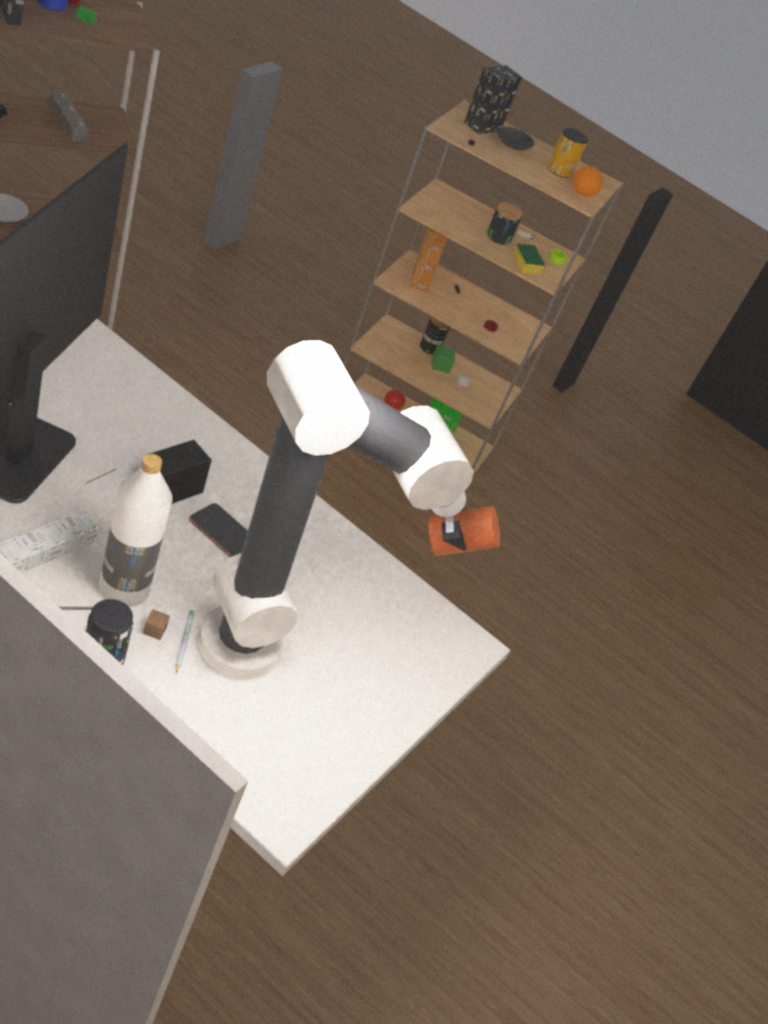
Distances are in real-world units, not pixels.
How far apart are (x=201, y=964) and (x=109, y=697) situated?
4.591 feet

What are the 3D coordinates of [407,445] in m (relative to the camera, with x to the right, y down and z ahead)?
(0.035, -0.098, 1.749)

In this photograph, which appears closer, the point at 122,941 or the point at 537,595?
the point at 122,941

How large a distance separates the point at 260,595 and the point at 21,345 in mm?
596

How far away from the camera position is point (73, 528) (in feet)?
6.83

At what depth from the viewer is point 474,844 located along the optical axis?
287.5 cm

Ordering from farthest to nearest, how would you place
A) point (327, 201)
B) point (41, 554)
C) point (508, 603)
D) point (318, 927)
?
point (327, 201) → point (508, 603) → point (318, 927) → point (41, 554)

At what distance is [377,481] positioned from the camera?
368.6cm

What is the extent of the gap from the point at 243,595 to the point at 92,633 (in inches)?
9.57

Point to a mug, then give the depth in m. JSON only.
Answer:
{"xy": [472, 529], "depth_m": 2.031}

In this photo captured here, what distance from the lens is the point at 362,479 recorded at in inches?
144.59

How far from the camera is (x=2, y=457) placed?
7.176 feet

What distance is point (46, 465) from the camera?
220.6 centimetres

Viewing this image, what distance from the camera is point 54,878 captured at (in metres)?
1.60

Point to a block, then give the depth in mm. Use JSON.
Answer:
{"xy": [184, 469], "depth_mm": 2189}

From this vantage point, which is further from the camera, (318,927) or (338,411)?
(318,927)

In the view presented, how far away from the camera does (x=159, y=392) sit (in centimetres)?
245.3

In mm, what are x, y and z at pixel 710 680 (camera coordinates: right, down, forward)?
(963, 497, 3506)

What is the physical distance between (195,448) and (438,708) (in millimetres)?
662
